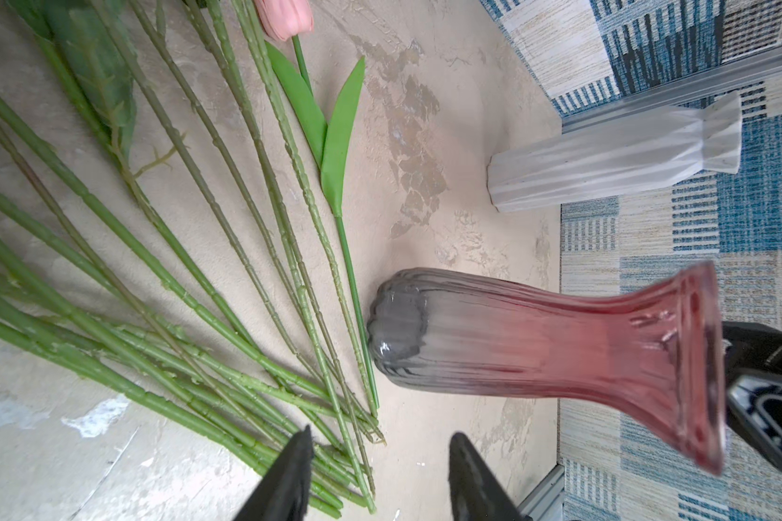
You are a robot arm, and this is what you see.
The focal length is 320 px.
Relative to the gripper's current aim, how far over and up or down is the white vase near x=644, y=151? (in centimeters) Return JSON. Count left and down as positive.
Answer: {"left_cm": -27.2, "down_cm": -4.6}
State the distance between the gripper fingertips and the red vase near x=647, y=371. (in centimeters) Return JSON.
Answer: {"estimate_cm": 13.6}
How far do I shift left or right to line up with the pink bloom near x=294, y=24? (in centimeters) Return JSON. Positive means left.
Answer: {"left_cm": 5.8}
How far does the arm still need to advance before the fingertips are even with the white vase near x=644, y=151? (in centimeters) Return JSON.
Answer: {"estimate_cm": 28.4}
how far ahead along the gripper direction is the pink bloom near x=294, y=24
(in centimeters) Return JSON.
Answer: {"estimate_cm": 18.6}
As viewed from the wrist camera, by how much is the pink bloom near x=294, y=24 above or below the gripper's line? (in centimeters) Return JSON. Use signs: + is down.
Answer: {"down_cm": -13.0}
